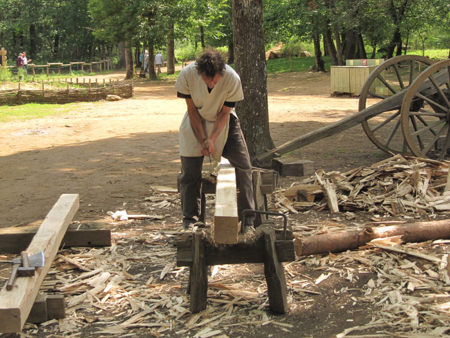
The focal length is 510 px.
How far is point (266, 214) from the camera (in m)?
3.402
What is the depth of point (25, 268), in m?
3.230
